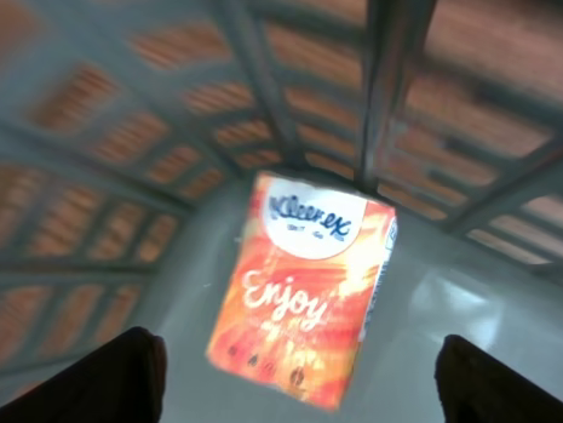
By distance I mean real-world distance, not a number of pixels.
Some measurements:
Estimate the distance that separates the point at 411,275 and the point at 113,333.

127 mm.

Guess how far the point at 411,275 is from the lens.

162 mm.

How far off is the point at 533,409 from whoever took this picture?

59 mm.

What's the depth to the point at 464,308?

158 mm.

